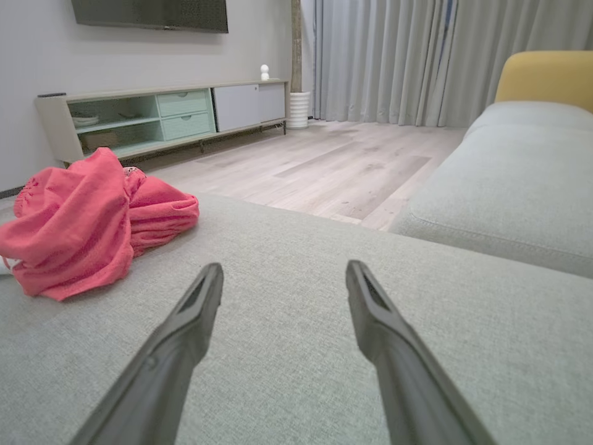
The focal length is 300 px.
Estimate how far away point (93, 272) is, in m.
0.31
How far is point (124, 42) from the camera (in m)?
2.03
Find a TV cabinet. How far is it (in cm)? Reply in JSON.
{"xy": [162, 117], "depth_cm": 200.8}
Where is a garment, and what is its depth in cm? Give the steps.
Location: (88, 228)
Edges: (53, 167), (128, 271)
Size in the image = sqrt((128 - 53)**2 + (271 - 167)**2) = 128 px
Real size ~ 13.4 cm
Depth = focal length * real size / size in the image = 300 * 13.4 / 128 = 31.4 cm
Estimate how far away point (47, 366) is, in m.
0.23
